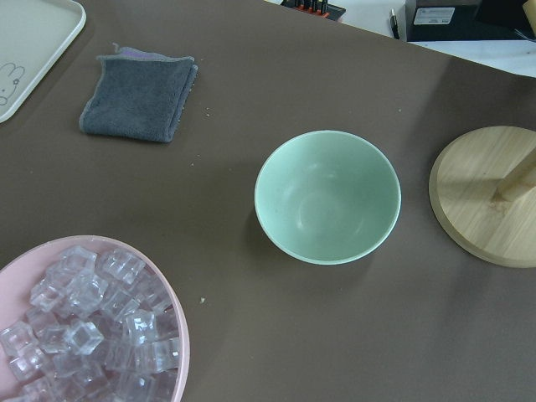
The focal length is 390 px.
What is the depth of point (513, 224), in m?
0.371
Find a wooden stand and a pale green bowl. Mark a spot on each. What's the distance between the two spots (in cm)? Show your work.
Wooden stand: pixel (482, 176), depth: about 39.2 cm
Pale green bowl: pixel (328, 188), depth: about 40.8 cm
Offset across the image: about 15.4 cm
Depth offset = 40.8 - 39.2 = 1.6 cm
Total distance = sqrt(offset across the image^2 + depth offset^2) = sqrt(15.4^2 + 1.6^2) = 15.5 cm
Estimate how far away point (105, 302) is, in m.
0.339
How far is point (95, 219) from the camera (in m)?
0.446
